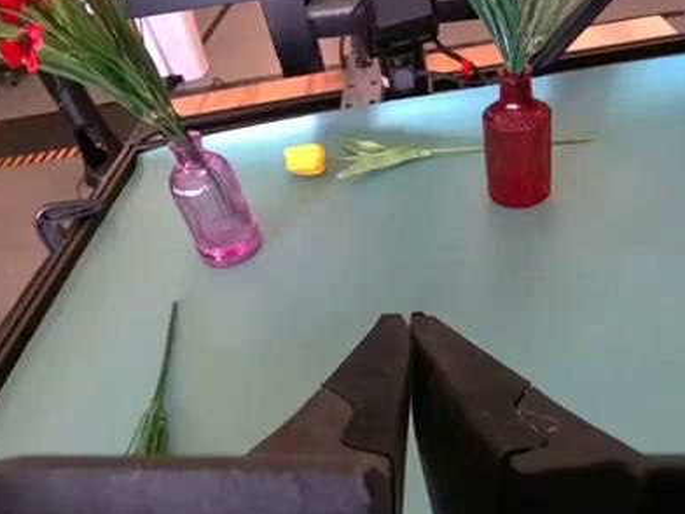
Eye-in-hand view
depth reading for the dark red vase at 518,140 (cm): 48.1
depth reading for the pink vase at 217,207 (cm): 51.1
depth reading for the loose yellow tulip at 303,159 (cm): 62.5
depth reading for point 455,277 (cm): 47.7
